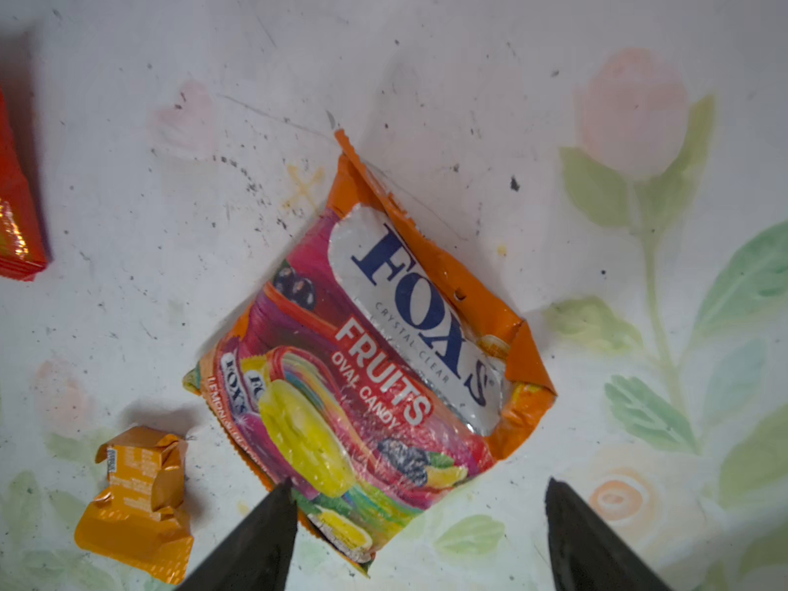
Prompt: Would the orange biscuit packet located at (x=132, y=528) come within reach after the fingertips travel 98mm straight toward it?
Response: No

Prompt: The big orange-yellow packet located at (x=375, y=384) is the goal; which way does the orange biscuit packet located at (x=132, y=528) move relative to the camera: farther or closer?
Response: Closer

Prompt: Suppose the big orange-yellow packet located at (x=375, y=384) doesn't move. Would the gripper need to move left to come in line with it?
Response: Yes

